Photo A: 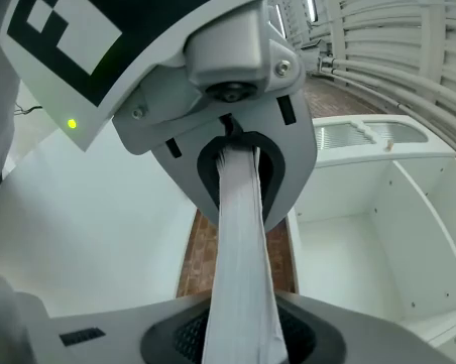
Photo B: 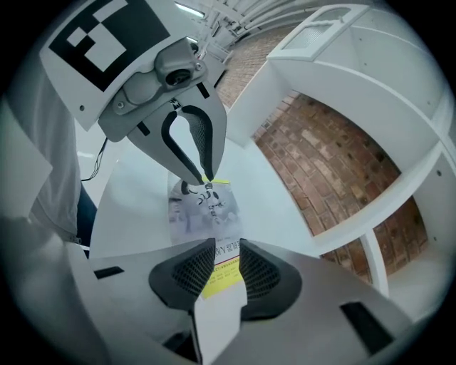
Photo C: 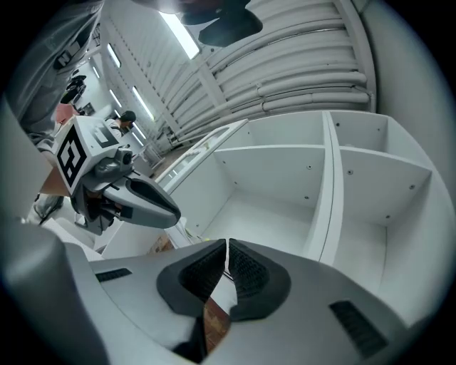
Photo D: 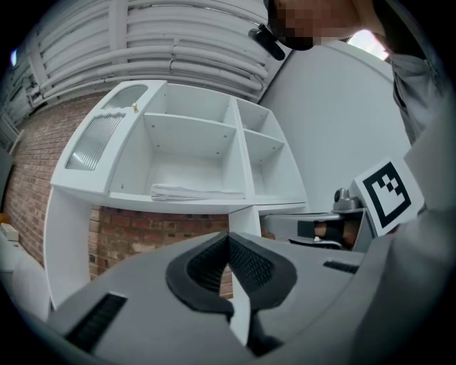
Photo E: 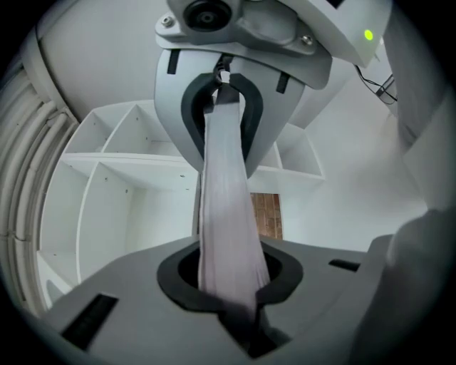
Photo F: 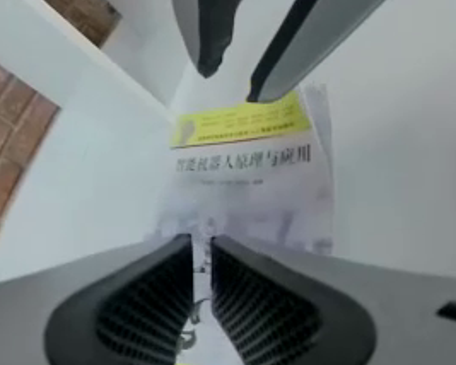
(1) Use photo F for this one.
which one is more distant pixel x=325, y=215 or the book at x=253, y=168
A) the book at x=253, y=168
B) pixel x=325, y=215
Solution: A)
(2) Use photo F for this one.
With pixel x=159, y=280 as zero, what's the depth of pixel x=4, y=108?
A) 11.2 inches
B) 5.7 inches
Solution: A)
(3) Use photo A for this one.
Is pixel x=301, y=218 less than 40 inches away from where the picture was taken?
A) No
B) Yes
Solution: B)
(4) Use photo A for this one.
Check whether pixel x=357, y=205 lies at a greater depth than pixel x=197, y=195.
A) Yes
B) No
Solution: A)
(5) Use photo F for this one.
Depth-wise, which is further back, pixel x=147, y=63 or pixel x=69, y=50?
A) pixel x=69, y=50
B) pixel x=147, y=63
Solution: B)
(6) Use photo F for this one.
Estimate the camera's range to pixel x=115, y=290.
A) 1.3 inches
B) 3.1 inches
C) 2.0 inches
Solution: B)
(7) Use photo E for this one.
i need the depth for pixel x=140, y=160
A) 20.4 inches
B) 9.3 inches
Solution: B)
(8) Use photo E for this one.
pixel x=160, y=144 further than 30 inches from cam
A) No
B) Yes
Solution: A)
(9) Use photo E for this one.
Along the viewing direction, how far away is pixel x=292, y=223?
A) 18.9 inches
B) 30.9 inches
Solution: A)
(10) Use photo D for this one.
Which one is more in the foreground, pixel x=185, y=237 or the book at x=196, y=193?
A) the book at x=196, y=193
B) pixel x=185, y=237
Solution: A)
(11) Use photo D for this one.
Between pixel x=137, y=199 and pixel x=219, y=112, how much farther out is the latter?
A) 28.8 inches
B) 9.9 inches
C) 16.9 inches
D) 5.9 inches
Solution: C)
